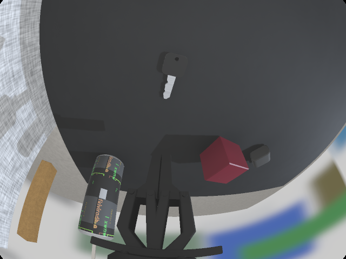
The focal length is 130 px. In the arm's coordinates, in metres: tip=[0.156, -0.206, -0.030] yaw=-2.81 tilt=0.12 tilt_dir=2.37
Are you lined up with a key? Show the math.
Key: pixel (173, 71)
Spot straight below the gripper: (162, 128)
Error right in the image ≈ 0.012 m
Error up in the image ≈ 0.074 m
Image right, in the arm's axes = (cos(yaw), sin(yaw)) = (cos(-2.81), sin(-2.81)) = (-0.946, -0.326)
Image up, in the arm's axes = (-sin(yaw), cos(yaw)) = (0.326, -0.946)
Move = error right · image right + error up · image up = 0.012 · (-0.946, -0.326) + 0.074 · (0.326, -0.946) = (0.013, -0.074) m
Target = tip + move = (0.156, -0.206) + (0.013, -0.074) = (0.169, -0.280) m
Distance to move = √(0.013² + (-0.074)²) = 0.075 m
Lined up (within 0.02 m)? 0.075 ≥ 0.02, so no
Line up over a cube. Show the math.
Cube: pixel (223, 161)
Spot straight below the gripper: (162, 128)
Error right in the image ≈ 0.076 m
Error up in the image ≈ -0.023 m
Image right, in the arm's axes = (cos(yaw), sin(yaw)) = (cos(-2.81), sin(-2.81)) = (-0.946, -0.326)
Image up, in the arm's axes = (-sin(yaw), cos(yaw)) = (0.326, -0.946)
Move = error right · image right + error up · image up = 0.076 · (-0.946, -0.326) + (-0.023) · (0.326, -0.946) = (-0.079, -0.003) m
Target = tip + move = (0.156, -0.206) + (-0.079, -0.003) = (0.077, -0.209) m
Distance to move = √((-0.079)² + (-0.003)²) = 0.079 m
Lined up before moving (within 0.02 m)? 0.079 ≥ 0.02, so no
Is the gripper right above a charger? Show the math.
Charger: pixel (260, 156)
Spot straight below the gripper: (162, 128)
Error right in the image ≈ 0.168 m
Error up in the image ≈ -0.053 m
Image right, in the arm's axes = (cos(yaw), sin(yaw)) = (cos(-2.81), sin(-2.81)) = (-0.946, -0.326)
Image up, in the arm's axes = (-sin(yaw), cos(yaw)) = (0.326, -0.946)
Move = error right · image right + error up · image up = 0.168 · (-0.946, -0.326) + (-0.053) · (0.326, -0.946) = (-0.176, -0.005) m
Target = tip + move = (0.156, -0.206) + (-0.176, -0.005) = (-0.020, -0.211) m
Distance to move = √((-0.176)² + (-0.005)²) = 0.176 m
Lined up (within 0.02 m)? 0.176 ≥ 0.02, so no
